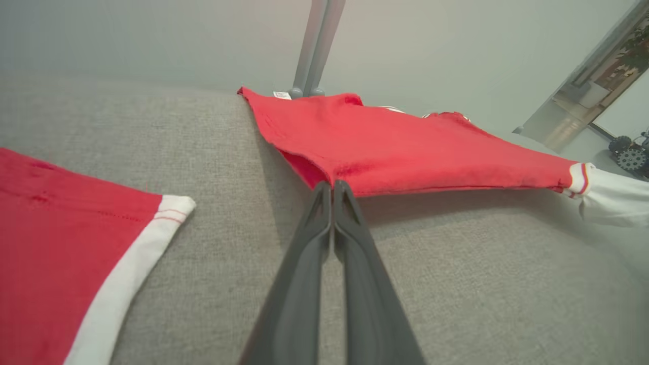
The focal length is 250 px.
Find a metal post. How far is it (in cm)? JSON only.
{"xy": [317, 46], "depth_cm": 57.0}
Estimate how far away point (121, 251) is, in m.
0.119
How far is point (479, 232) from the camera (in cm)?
22.1
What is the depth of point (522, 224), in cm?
25.3
